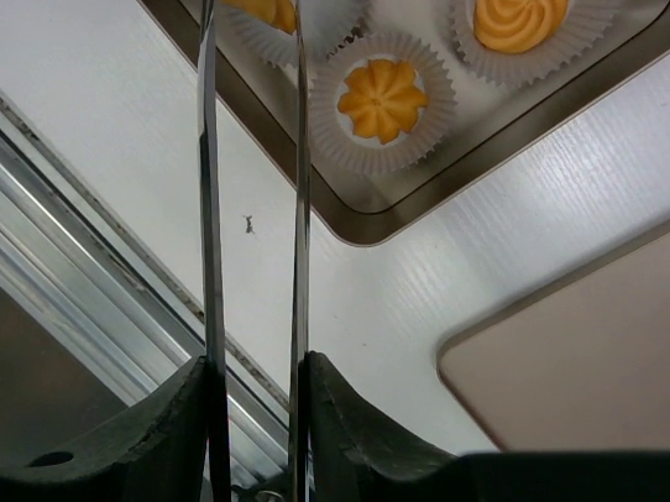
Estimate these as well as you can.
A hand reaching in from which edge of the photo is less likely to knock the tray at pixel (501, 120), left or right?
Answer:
left
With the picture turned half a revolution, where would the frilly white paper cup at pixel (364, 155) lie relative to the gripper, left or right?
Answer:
left
